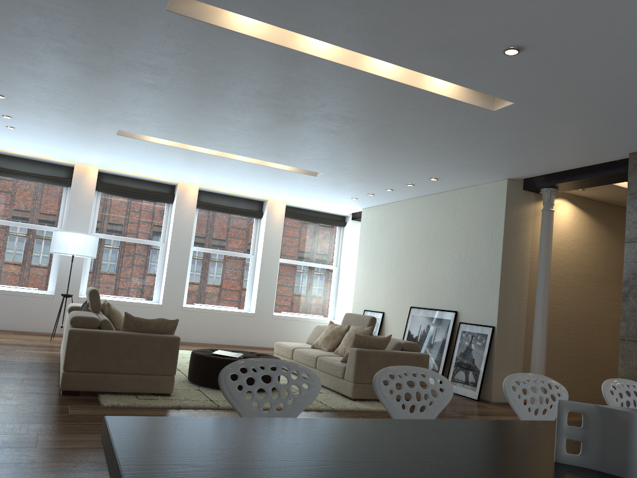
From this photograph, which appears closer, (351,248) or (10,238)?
(10,238)

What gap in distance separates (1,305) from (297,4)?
810 centimetres

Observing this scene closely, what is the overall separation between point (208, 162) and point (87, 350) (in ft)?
13.8

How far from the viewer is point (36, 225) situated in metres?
9.87

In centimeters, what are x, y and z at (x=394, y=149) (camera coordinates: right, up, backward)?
(92, 109, -674)

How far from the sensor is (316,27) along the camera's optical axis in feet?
12.8

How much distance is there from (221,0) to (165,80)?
177cm

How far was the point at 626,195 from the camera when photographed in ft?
25.5

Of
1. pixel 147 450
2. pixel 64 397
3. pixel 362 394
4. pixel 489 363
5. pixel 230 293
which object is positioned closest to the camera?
pixel 147 450

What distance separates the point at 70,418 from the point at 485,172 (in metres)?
5.62

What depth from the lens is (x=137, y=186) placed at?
10566 millimetres

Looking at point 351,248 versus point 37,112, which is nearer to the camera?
point 37,112

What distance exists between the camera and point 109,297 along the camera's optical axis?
10.3 m

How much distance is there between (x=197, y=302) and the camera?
11.0 meters

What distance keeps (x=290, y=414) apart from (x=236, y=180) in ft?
25.7

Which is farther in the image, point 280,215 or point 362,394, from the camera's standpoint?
point 280,215

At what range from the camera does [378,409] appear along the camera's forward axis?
5.79m

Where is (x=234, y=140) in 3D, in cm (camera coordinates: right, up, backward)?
(-108, 127, -710)

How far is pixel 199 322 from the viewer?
34.9 feet

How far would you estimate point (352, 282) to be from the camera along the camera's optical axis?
12.1 metres

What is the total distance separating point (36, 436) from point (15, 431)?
0.59 feet

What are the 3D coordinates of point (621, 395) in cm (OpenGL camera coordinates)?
(307, -159, -560)

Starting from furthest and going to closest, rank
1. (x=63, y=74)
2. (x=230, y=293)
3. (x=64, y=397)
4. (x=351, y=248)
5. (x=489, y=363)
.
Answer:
(x=351, y=248), (x=230, y=293), (x=489, y=363), (x=63, y=74), (x=64, y=397)
